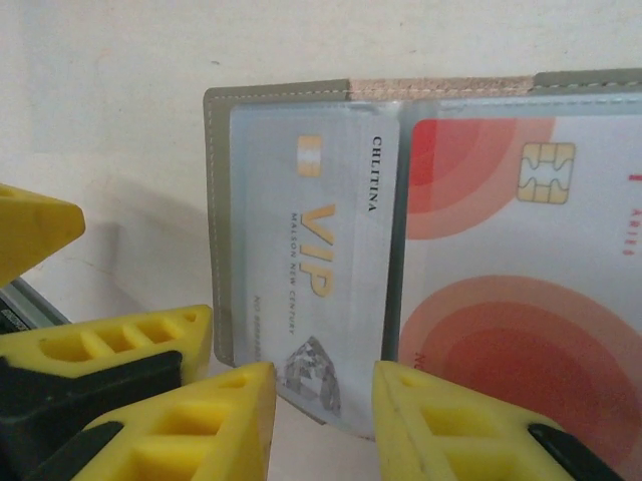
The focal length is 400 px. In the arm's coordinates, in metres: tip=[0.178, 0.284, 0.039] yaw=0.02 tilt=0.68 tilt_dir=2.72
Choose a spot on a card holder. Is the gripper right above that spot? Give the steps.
Card holder: at (216, 200)
Going straight down, the gripper lands at: (367, 349)
Error right in the picture ≈ -0.067 m
Error up in the picture ≈ 0.037 m
Picture right, in the arm's axes = (cos(yaw), sin(yaw)) = (cos(0.02), sin(0.02)) = (1.000, 0.020)
Picture up, in the arm's axes = (-sin(yaw), cos(yaw)) = (-0.020, 1.000)
Move = error right * picture right + error up * picture up = -0.067 * (1.000, 0.020) + 0.037 * (-0.020, 1.000) = (-0.068, 0.036) m
Target = tip + move = (0.178, 0.284) + (-0.068, 0.036) = (0.110, 0.320) m
Length of the move = sqrt((-0.068)^2 + 0.036^2) = 0.077 m
Lined up (within 0.02 m)? 0.077 >= 0.02, so no
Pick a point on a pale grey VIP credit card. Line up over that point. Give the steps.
Pale grey VIP credit card: at (312, 252)
Going straight down, the gripper lands at: (367, 349)
Error right in the picture ≈ -0.019 m
Error up in the picture ≈ 0.025 m
Picture right, in the arm's axes = (cos(yaw), sin(yaw)) = (cos(0.02), sin(0.02)) = (1.000, 0.020)
Picture up, in the arm's axes = (-sin(yaw), cos(yaw)) = (-0.020, 1.000)
Move = error right * picture right + error up * picture up = -0.019 * (1.000, 0.020) + 0.025 * (-0.020, 1.000) = (-0.019, 0.025) m
Target = tip + move = (0.178, 0.284) + (-0.019, 0.025) = (0.159, 0.309) m
Length of the move = sqrt((-0.019)^2 + 0.025^2) = 0.031 m
Lined up to begin with (within 0.02 m)? 0.031 >= 0.02, so no
